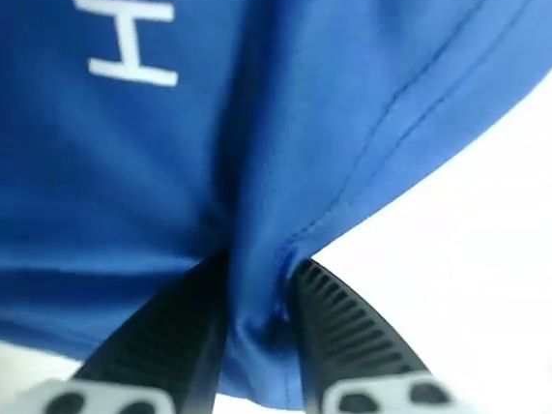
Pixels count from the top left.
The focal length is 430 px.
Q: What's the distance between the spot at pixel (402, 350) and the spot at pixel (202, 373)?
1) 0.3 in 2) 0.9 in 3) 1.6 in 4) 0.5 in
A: 3
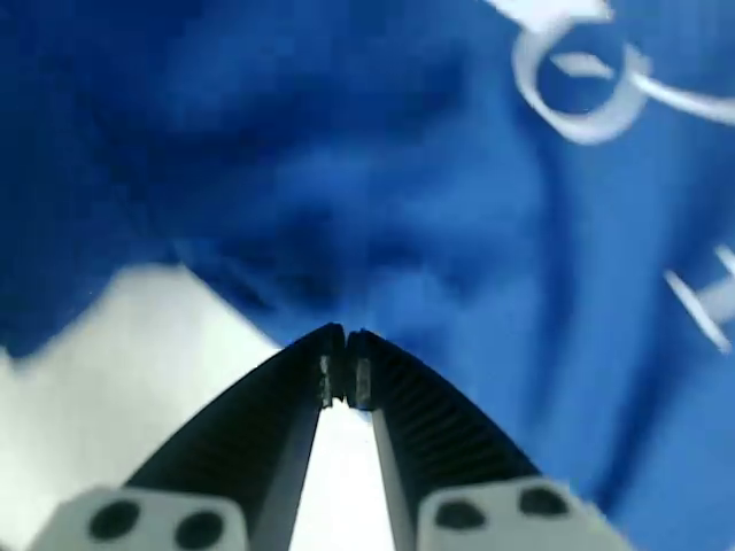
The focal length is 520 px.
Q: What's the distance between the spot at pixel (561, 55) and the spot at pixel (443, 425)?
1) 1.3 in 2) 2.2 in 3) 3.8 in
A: 3
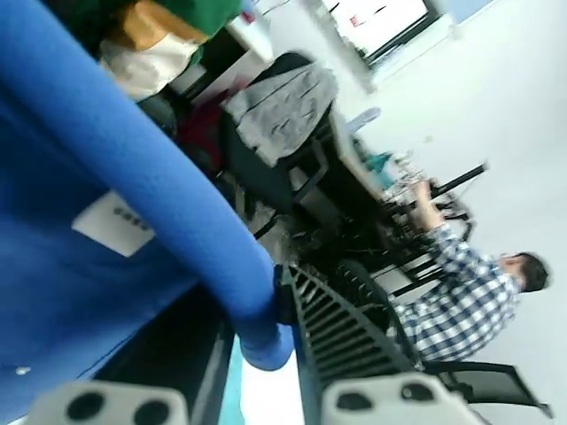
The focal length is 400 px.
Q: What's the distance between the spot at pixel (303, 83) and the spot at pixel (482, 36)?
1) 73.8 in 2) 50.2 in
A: 2
